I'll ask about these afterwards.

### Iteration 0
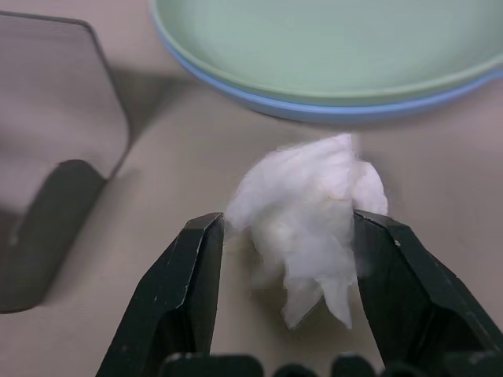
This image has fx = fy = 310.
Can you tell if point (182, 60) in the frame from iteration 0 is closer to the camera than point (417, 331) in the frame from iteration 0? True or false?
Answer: false
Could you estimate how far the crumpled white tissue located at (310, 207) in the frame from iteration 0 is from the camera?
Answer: Approximately 9.5 cm.

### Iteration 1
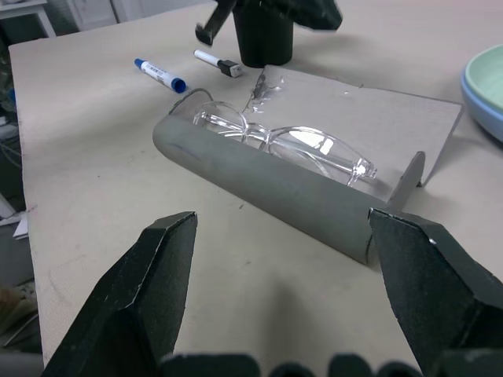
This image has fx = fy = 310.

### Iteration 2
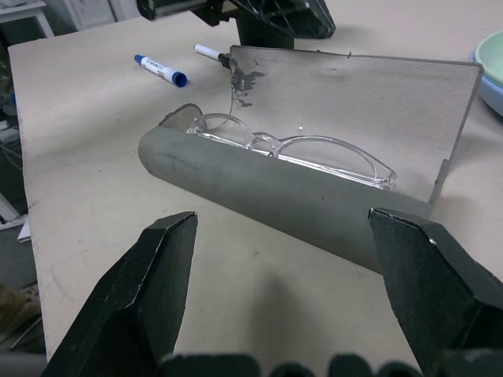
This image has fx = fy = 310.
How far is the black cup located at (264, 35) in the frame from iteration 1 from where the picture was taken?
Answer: Depth: 31.8 cm.
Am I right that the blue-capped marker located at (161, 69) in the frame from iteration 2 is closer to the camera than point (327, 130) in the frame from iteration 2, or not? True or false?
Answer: false

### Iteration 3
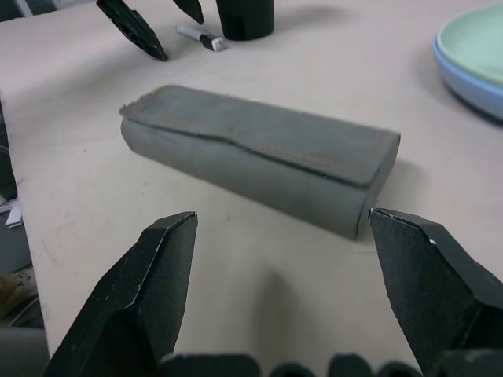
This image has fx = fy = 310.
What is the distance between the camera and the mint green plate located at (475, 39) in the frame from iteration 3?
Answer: 23.1 cm or so.
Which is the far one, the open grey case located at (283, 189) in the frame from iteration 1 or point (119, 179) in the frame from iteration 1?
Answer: Point (119, 179) in the frame from iteration 1.
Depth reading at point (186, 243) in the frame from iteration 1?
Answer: I'd say 9.7 cm.
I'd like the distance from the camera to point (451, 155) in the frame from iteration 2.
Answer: Its depth is about 14.9 cm.
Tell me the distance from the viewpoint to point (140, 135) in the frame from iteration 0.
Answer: About 14.7 cm from the camera.
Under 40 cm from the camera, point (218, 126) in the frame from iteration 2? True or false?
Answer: true
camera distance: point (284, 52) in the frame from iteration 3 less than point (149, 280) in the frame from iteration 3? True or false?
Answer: false
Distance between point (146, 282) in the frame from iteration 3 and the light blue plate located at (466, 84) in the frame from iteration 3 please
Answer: They're about 20.0 cm apart.
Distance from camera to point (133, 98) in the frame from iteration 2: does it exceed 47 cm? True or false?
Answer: false
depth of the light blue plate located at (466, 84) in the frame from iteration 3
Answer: That's 17.5 cm.
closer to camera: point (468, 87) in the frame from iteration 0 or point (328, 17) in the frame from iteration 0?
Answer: Point (468, 87) in the frame from iteration 0 is closer.
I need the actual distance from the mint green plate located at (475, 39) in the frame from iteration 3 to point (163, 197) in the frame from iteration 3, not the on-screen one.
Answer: They're about 25.5 cm apart.
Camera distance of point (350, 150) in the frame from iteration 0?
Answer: The depth is 10.8 cm.
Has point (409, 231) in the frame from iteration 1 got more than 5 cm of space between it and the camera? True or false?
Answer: true
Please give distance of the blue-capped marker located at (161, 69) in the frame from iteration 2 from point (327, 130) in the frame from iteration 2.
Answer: About 21.9 cm, straight-line.
